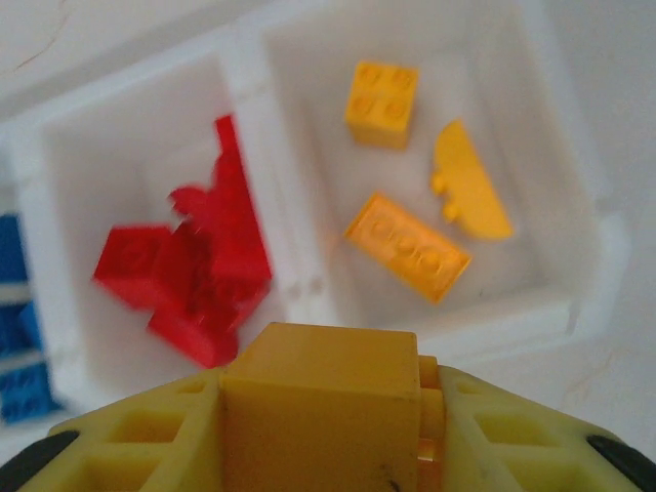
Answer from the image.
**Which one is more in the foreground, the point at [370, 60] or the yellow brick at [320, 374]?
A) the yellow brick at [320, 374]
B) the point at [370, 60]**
A) the yellow brick at [320, 374]

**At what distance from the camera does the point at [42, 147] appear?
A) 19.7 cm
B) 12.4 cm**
A) 19.7 cm

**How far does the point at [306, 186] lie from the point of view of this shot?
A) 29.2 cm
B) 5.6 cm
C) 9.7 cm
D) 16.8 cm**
D) 16.8 cm

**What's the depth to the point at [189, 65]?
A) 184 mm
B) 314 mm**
A) 184 mm

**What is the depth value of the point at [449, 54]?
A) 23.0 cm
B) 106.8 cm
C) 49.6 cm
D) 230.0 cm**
A) 23.0 cm

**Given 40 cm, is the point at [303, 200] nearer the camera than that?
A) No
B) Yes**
B) Yes

